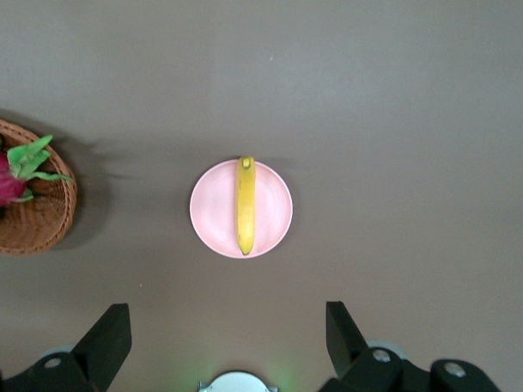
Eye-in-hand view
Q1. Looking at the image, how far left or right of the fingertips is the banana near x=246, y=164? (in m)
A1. right by 0.009

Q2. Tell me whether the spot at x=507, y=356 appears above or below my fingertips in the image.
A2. below

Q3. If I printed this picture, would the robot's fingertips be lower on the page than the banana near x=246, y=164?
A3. yes

